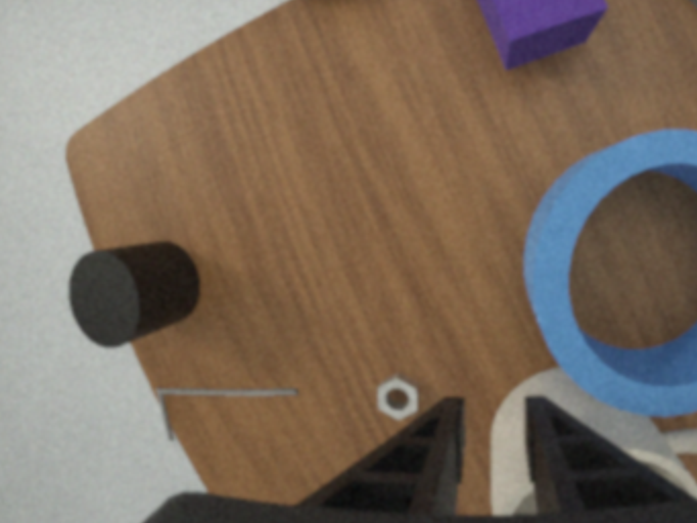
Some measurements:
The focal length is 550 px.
Length of the straight line joining the nut near (391, 403) and the hex key near (217, 393)? Tell me briefly. -> That's roughly 8.2 cm.
Determine whether the spot at pixel (50, 282) is positioned farther from the camera than the nut near (391, 403). Yes or no? -> yes
Could you estimate how far the spot at pixel (189, 94) is from the camera? Tell me briefly. -> Close to 24.2 cm.
What's the depth to the hex key near (217, 393)? Tell me briefly. -> 25.2 cm.
Distance of the cylinder near (131, 291) from the lens? Tell me briefly. -> It's roughly 20.3 cm from the lens.
